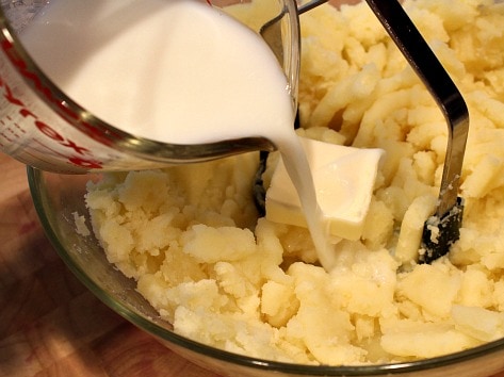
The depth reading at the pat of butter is 41.5 centimetres.
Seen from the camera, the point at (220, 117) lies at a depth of 36.4 centimetres.
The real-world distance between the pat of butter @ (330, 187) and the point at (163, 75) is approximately 8.4 centimetres.
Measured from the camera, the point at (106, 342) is 40.9 centimetres away.
